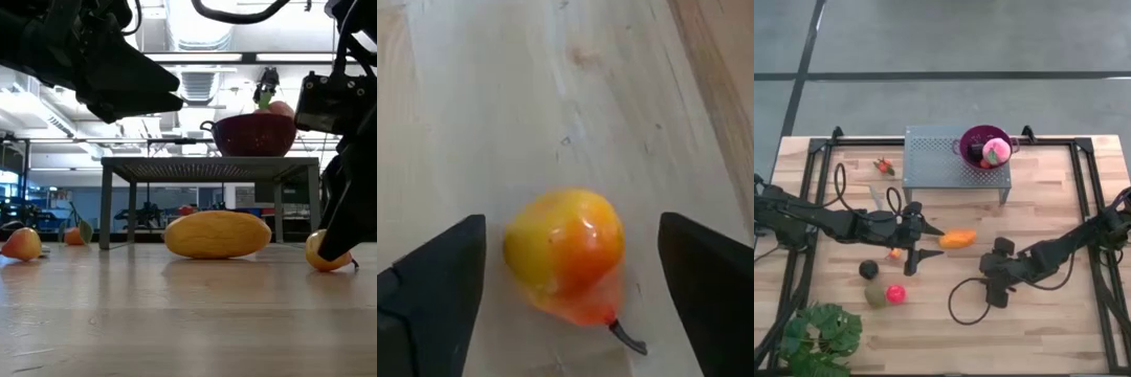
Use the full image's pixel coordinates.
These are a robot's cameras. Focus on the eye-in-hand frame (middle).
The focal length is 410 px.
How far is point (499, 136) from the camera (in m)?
0.127
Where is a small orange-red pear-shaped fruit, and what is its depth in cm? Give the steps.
Pixel: (564, 250)
Edges: (519, 288), (623, 268)
Size in pixels = sqrt((623 - 519)**2 + (288 - 268)**2) = 106 px
True size ~ 2.6 cm
Depth = focal length * true size / size in pixels = 410 * 2.6 / 106 = 10.1 cm
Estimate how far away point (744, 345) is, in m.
0.071
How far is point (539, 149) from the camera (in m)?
0.126
